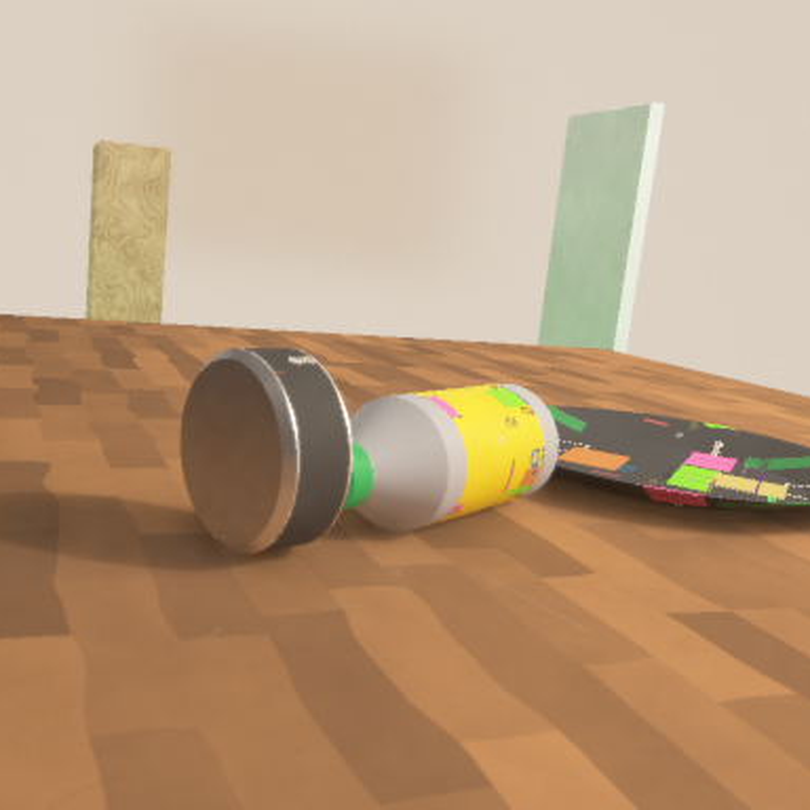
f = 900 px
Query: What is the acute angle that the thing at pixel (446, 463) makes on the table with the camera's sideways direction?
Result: about 53°
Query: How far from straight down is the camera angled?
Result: about 80°
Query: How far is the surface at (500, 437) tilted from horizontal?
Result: about 64°
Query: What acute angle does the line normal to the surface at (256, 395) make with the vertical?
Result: about 88°
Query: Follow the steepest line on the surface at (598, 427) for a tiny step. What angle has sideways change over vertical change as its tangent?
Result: about 71°
